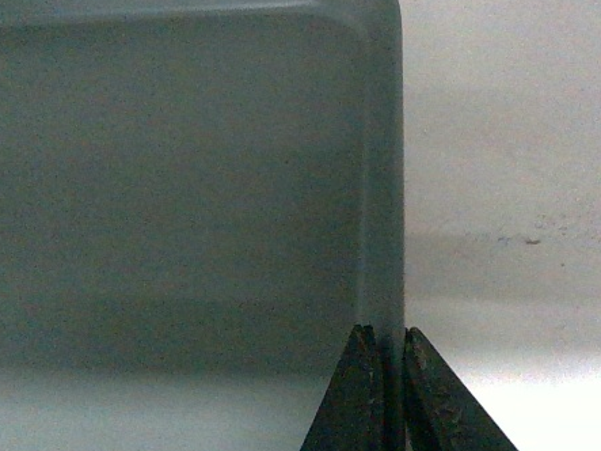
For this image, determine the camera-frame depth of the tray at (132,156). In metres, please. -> 0.145 m.
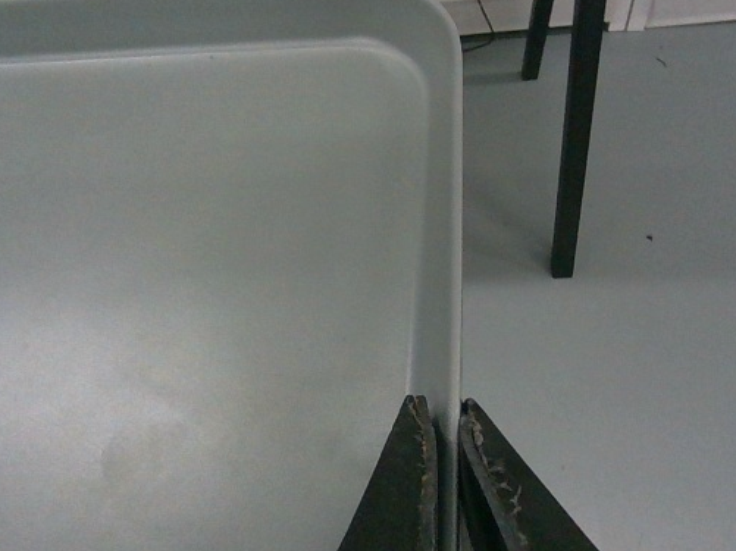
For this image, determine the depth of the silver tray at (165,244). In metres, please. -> 0.132 m.
